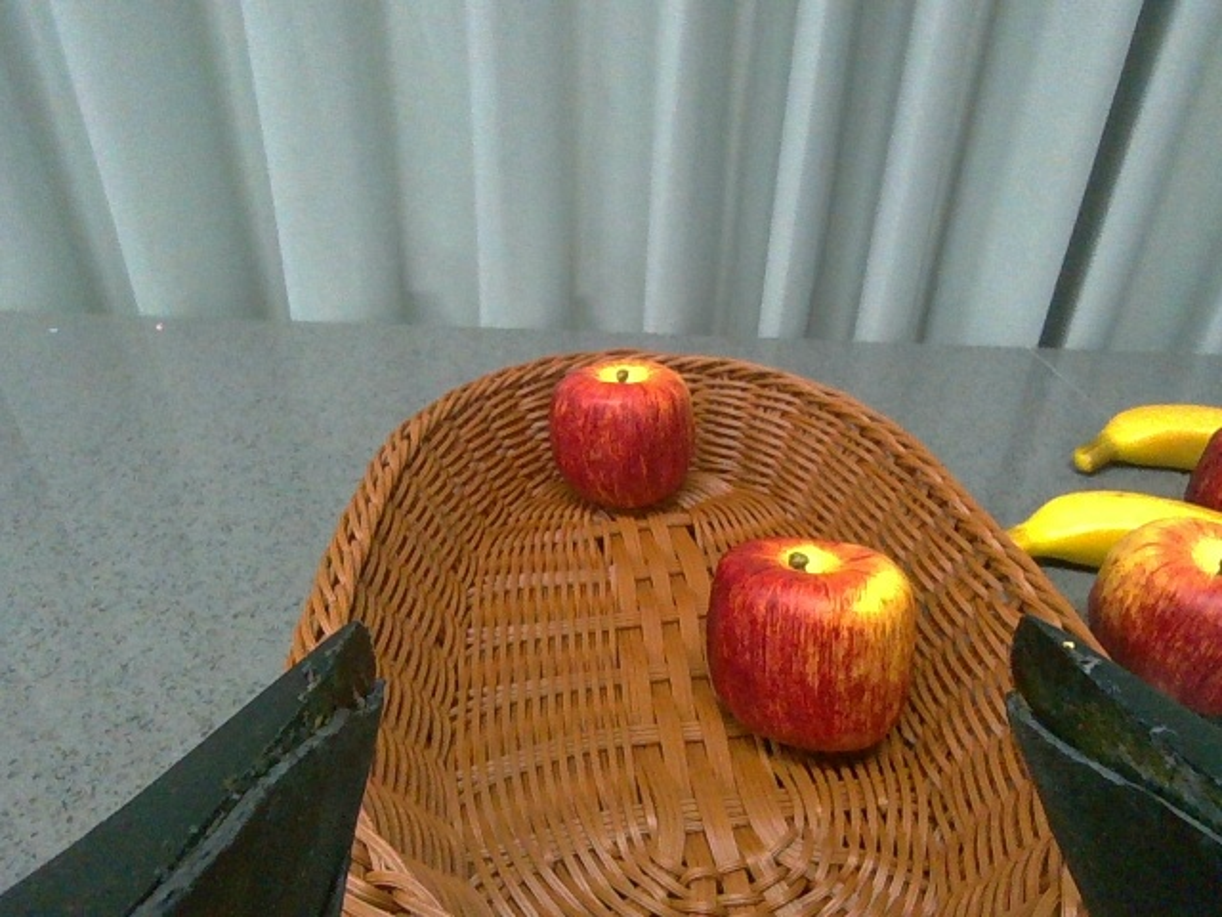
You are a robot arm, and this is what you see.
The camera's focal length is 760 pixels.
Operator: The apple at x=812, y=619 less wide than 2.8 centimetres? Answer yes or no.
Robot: No.
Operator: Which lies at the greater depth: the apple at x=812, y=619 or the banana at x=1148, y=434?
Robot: banana
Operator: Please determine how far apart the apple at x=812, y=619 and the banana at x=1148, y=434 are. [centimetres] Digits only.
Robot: 35.8
